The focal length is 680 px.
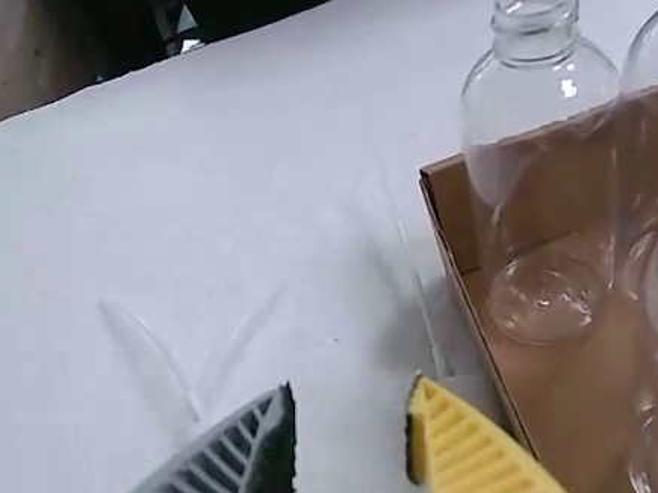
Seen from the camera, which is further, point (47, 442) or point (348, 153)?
point (348, 153)

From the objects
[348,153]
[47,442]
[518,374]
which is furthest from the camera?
[348,153]

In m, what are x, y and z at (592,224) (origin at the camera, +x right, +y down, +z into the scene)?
(0.082, -0.007, 0.214)

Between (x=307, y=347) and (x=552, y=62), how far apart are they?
13.6 cm

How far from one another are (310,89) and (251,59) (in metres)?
0.059

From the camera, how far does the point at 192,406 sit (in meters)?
0.251

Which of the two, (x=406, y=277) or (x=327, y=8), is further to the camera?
(x=327, y=8)

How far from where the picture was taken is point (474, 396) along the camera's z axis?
0.220 metres

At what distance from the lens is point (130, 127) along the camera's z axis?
15.52 inches

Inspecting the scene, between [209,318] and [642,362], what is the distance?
0.162 m

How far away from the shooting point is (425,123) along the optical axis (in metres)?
0.323

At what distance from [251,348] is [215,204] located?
0.300 ft

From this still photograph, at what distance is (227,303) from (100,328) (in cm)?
5.8

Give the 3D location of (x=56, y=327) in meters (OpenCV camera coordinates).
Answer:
(-0.119, 0.036, 0.300)

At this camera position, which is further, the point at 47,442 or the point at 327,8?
the point at 327,8

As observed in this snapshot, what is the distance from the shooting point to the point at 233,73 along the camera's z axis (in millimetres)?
403

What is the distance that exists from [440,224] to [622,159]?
6.2cm

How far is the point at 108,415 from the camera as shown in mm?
259

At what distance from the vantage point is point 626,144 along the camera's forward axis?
0.186m

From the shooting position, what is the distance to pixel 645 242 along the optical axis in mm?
233

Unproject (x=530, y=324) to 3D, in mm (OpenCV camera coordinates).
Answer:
(68, 26, 227)

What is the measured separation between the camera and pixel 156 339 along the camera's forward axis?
279 mm

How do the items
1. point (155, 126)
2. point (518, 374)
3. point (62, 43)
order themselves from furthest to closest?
point (62, 43) > point (155, 126) > point (518, 374)
